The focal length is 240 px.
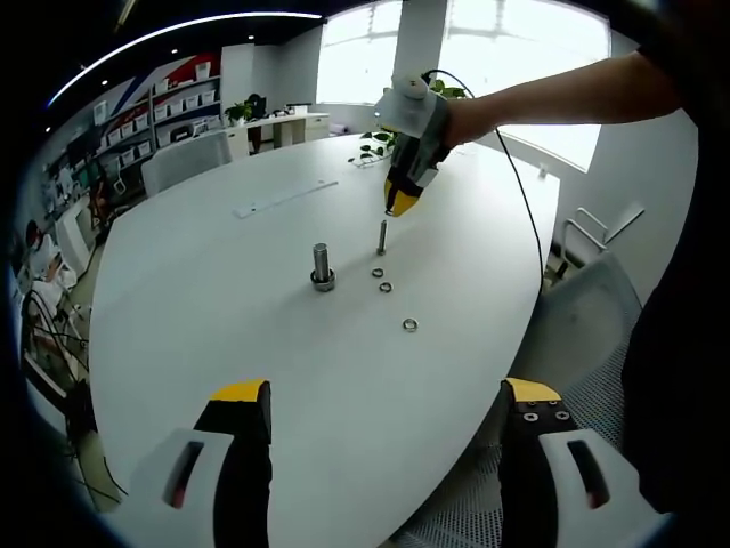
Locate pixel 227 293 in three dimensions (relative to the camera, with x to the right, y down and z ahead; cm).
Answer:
(-22.1, 2.1, 30.7)

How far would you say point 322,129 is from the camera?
2597 mm

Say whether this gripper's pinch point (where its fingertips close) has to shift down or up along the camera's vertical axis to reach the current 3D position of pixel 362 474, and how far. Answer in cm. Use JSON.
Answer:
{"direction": "down", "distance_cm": 11.6}

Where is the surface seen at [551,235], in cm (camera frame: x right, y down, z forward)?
(48.8, -12.3, 54.1)

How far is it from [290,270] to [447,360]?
0.259 meters

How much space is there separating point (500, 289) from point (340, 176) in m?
0.552

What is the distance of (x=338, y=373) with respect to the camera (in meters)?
0.242

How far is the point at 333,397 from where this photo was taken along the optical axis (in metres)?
0.221

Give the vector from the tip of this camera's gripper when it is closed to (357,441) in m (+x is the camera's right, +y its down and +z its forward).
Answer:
(-0.022, 0.093, 0.074)

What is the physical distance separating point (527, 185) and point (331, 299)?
106.0 cm

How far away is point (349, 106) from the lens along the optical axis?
8.797ft

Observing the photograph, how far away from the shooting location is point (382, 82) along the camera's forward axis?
225.8cm

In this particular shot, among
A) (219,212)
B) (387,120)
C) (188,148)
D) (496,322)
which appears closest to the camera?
(387,120)

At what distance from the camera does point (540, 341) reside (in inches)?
11.32

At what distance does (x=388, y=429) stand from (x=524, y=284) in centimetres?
33.4

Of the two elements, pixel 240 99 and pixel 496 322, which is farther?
pixel 240 99

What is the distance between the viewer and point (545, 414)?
0.067 m

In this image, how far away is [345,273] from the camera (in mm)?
359

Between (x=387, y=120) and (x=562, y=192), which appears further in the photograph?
(x=562, y=192)

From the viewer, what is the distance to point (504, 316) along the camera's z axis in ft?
1.039

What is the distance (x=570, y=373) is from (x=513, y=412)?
0.725ft

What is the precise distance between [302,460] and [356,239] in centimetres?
35.5

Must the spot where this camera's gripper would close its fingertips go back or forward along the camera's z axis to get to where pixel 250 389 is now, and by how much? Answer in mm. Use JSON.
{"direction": "back", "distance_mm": 24}

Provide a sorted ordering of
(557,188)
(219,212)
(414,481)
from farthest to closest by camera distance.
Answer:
(557,188) → (219,212) → (414,481)

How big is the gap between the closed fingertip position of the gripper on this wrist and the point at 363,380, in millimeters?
134

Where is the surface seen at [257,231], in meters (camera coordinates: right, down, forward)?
(-0.239, -0.096, 0.433)

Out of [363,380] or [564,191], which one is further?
[564,191]
